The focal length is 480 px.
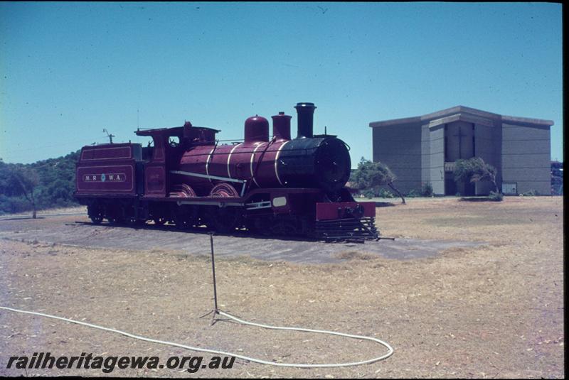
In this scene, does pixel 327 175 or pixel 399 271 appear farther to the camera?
pixel 327 175

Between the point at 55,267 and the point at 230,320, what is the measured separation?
6677mm

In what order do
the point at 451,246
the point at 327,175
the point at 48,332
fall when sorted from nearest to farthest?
the point at 48,332 → the point at 451,246 → the point at 327,175

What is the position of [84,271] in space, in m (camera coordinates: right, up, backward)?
(-4.63, -1.90, -11.26)

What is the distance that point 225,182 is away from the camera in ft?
61.9

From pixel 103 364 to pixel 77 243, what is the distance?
1221 cm

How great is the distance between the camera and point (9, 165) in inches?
1563

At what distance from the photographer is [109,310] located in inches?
311

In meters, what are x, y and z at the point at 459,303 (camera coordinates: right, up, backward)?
(2.86, -1.87, -7.95)

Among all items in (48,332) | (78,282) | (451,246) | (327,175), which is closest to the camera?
(48,332)

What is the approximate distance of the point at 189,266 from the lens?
11.6 m

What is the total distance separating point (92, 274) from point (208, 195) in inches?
368

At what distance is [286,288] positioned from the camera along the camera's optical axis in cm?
930

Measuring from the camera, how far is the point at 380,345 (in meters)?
6.00

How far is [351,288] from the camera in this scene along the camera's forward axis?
9242 mm

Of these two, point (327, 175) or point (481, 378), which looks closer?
point (481, 378)

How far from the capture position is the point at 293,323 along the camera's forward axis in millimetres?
7086

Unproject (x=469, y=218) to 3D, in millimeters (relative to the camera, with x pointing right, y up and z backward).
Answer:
(10715, -1652, -28141)

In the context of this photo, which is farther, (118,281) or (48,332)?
(118,281)

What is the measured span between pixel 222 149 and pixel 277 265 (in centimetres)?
888

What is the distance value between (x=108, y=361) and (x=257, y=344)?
1.77 meters

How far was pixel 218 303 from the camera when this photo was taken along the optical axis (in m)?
8.27

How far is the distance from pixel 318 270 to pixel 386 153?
196 feet
